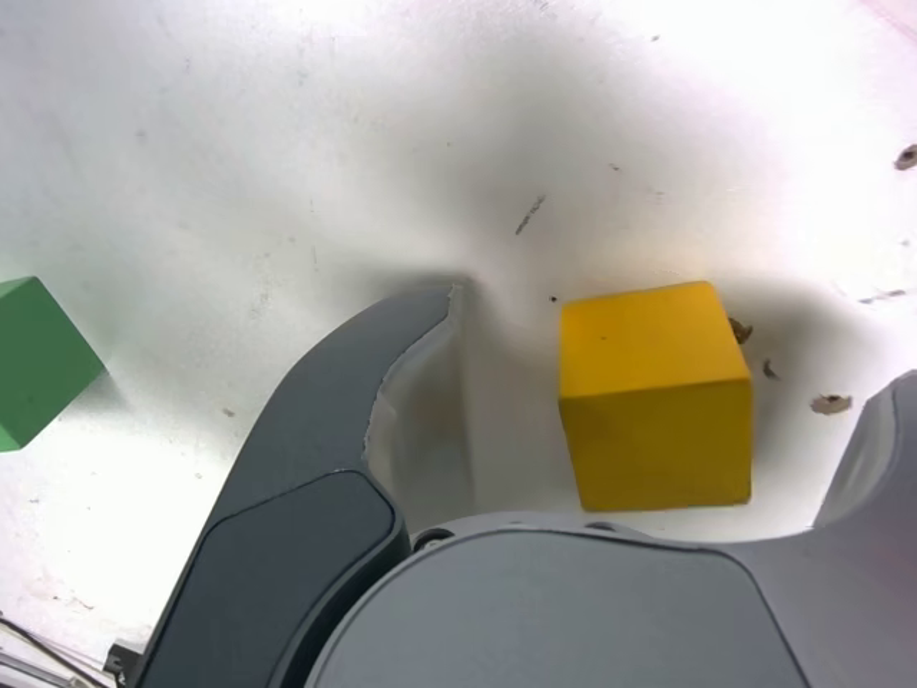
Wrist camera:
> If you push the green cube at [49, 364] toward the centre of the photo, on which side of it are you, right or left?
left
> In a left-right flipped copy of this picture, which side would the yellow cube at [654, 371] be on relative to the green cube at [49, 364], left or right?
left
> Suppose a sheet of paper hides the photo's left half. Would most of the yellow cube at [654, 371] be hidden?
no
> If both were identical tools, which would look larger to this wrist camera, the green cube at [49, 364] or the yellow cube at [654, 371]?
the yellow cube
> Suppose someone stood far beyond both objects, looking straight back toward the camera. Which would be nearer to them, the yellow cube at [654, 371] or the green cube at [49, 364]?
the green cube
